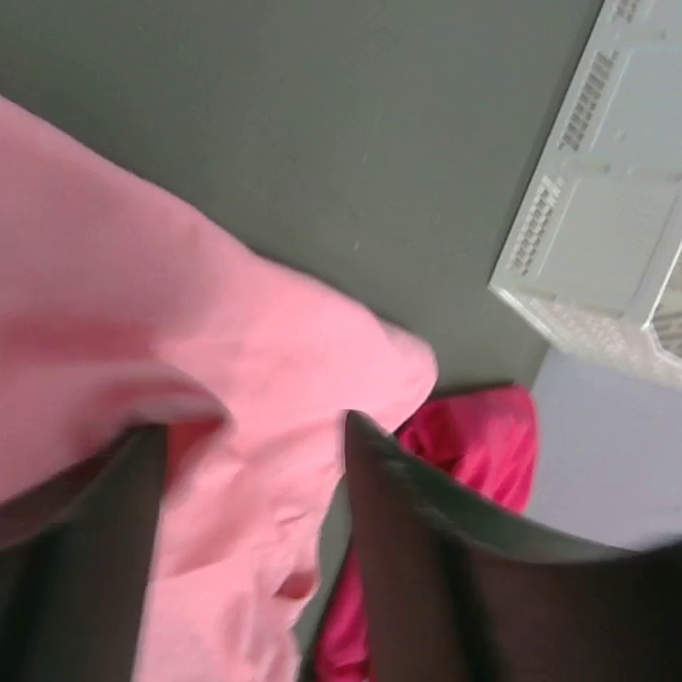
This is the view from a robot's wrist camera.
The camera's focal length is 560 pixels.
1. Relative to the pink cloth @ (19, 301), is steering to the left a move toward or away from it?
toward
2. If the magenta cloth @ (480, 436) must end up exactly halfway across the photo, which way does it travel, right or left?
left
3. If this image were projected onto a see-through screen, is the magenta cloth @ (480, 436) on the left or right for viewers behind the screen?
left
